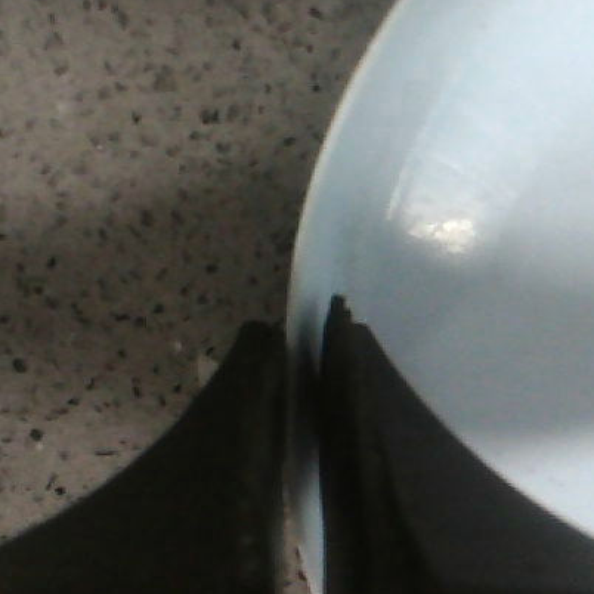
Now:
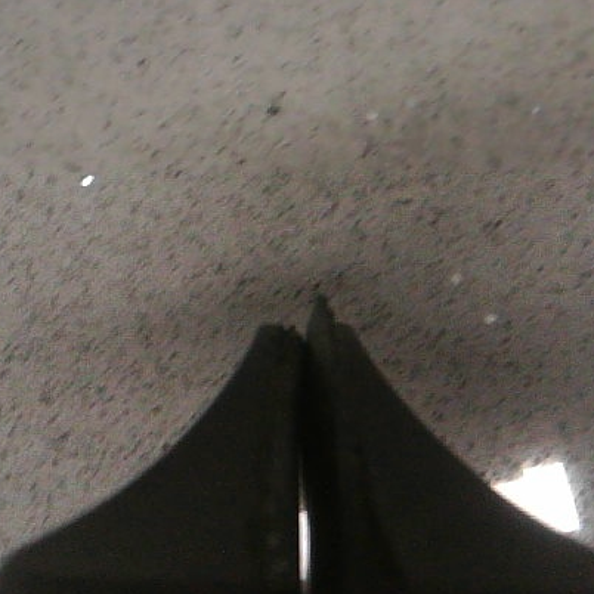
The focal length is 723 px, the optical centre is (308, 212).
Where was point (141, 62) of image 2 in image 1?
out of view
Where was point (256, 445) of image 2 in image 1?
on the gripper
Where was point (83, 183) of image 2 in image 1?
out of view
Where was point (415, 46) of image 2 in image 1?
out of view
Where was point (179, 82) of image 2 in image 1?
out of view
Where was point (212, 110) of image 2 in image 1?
out of view
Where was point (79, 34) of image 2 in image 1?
out of view
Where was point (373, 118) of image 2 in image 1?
out of view
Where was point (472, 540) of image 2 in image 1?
on the gripper
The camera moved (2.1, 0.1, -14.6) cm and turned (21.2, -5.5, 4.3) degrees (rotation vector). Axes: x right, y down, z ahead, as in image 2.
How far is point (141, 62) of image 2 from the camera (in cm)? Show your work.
Same point in image 1: out of view, so can't triangulate
Depth ≈ 29.1 cm
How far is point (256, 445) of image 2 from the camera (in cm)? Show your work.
Same point in image 1: it moves with the camera, so can't triangulate
Depth ≈ 8.1 cm
